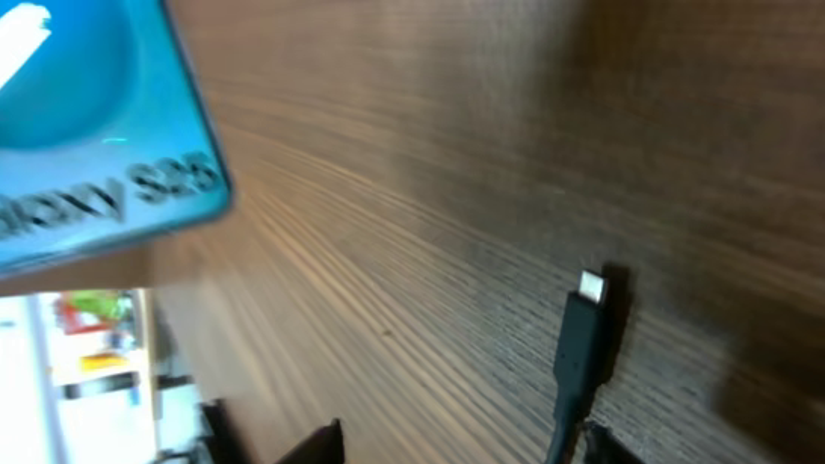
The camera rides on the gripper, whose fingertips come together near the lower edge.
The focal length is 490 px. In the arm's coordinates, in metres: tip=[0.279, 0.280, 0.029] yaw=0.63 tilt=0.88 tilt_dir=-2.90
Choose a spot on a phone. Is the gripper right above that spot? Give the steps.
Phone: pixel (108, 174)
Spot straight below the gripper: (585, 397)
Gap right in the image ~ -0.065 m
Gap up in the image ~ 0.054 m
Image right, in the arm's axes = (cos(yaw), sin(yaw)) = (cos(0.63), sin(0.63)) = (0.808, 0.589)
Image up, in the arm's axes = (-sin(yaw), cos(yaw)) = (-0.589, 0.808)
Move = gap right * image right + gap up * image up = -0.065 * (0.808, 0.589) + 0.054 * (-0.589, 0.808) = (-0.084, 0.005) m
Target = tip + move = (0.279, 0.280) + (-0.084, 0.005) = (0.195, 0.285) m
Distance to move = sqrt((-0.084)**2 + 0.005**2) = 0.084 m
Lined up (within 0.02 m)? 0.084 >= 0.02, so no
